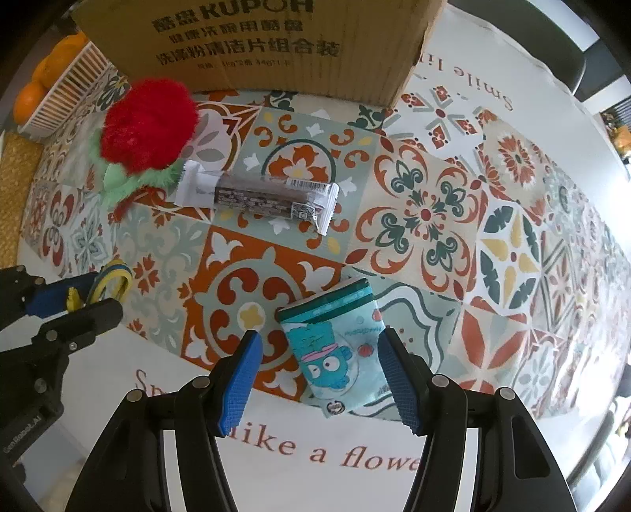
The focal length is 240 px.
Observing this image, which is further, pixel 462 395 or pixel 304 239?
pixel 304 239

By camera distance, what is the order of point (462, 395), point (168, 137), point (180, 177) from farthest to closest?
point (180, 177) > point (168, 137) > point (462, 395)

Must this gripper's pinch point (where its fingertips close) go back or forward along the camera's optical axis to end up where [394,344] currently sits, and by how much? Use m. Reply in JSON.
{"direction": "back", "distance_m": 0.029}

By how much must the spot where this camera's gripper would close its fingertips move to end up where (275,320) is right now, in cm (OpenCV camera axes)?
(-2.9, -0.5, 2.3)

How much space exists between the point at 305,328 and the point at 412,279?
0.08m

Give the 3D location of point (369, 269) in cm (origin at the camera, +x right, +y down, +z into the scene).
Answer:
(3.2, -0.1, 15.2)

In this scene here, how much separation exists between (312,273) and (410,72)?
0.15 m

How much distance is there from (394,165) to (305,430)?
0.660 ft

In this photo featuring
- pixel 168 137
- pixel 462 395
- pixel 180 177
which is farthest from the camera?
pixel 180 177

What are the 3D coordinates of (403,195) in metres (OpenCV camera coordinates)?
(0.058, -0.052, 0.154)

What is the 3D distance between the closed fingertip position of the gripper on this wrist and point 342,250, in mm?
57

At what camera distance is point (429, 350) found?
0.501 ft

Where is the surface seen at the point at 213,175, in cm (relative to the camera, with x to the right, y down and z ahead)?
(-6.8, -6.2, 13.8)

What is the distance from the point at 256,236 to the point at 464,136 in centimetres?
18.8

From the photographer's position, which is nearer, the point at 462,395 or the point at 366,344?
the point at 462,395

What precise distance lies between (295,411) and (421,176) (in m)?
0.19

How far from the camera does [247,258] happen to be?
153 mm

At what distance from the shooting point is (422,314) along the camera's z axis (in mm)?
153

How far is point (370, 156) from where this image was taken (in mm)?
154

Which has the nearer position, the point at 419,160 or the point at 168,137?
the point at 168,137

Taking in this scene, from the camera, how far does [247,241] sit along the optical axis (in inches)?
6.00

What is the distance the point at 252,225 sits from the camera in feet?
0.50

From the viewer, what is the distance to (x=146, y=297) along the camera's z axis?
151 mm

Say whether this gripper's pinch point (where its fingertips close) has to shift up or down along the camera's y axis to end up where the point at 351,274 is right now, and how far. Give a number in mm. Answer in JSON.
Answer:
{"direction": "up", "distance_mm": 34}

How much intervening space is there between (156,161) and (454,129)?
0.757 ft

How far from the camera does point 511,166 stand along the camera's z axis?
155 millimetres

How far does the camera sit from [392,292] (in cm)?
15.3
